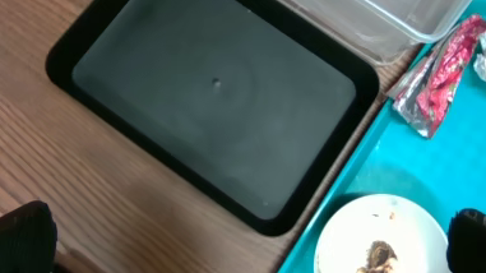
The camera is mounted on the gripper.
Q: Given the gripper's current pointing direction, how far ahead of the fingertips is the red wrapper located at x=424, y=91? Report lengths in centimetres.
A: 28.7 cm forward.
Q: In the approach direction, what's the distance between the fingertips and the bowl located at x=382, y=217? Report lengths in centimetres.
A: The bowl located at x=382, y=217 is 21.8 cm ahead.
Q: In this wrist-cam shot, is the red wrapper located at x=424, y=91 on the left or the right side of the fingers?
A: For the red wrapper located at x=424, y=91, it's right.
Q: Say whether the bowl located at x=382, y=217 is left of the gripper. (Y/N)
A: N
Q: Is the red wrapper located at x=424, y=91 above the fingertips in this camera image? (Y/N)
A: Y.
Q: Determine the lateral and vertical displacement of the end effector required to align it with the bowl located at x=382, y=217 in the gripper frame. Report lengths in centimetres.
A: Go 11.9 cm right and 21.2 cm down.
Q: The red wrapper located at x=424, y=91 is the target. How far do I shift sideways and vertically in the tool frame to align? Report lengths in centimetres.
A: Go 16.6 cm right and 11.5 cm down.
